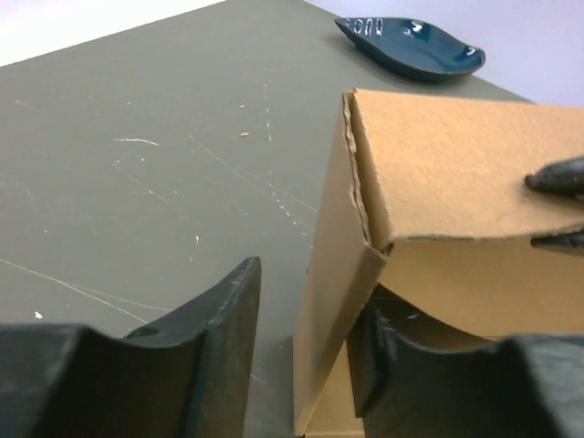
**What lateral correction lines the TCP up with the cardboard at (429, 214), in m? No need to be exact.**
0.03 metres to the right.

